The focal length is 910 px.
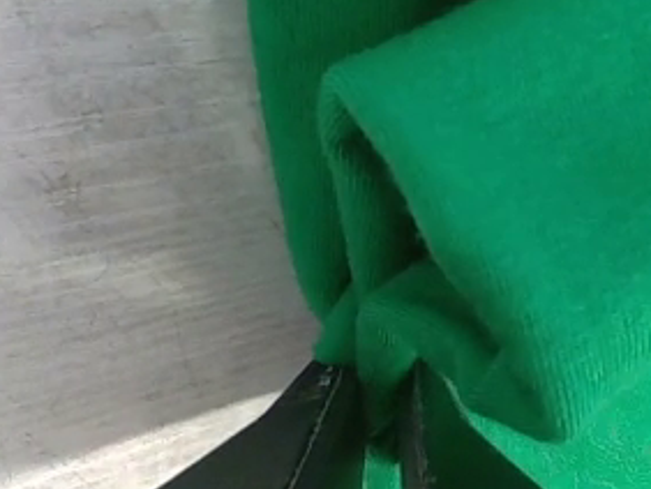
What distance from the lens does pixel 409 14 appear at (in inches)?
3.98

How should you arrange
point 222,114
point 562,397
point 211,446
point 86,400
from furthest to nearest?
1. point 211,446
2. point 86,400
3. point 222,114
4. point 562,397

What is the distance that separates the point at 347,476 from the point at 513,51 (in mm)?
61

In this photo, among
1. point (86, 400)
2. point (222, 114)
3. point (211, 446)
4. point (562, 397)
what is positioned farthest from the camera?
point (211, 446)

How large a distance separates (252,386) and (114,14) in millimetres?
69

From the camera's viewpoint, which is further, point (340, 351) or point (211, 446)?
point (211, 446)

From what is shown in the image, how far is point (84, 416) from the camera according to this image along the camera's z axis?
0.132 metres

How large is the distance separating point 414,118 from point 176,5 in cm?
2.9

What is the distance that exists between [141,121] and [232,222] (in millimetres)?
21

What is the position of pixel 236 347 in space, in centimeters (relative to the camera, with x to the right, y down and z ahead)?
(-1.3, 1.5, 13.7)

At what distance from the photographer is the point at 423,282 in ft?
0.353

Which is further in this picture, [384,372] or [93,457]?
[93,457]

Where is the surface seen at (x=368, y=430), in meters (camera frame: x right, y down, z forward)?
(0.006, 0.026, 0.128)

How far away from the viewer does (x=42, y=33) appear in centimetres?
9.4

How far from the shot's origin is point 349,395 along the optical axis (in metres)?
0.122

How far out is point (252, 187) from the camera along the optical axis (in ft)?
0.390

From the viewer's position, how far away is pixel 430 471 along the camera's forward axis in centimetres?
9.0

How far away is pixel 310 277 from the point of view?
0.415 feet

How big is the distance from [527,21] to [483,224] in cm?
2.2

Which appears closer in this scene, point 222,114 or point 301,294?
point 222,114

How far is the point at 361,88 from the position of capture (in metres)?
0.092

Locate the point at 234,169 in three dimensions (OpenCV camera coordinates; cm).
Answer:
(-1.1, -0.9, 11.5)
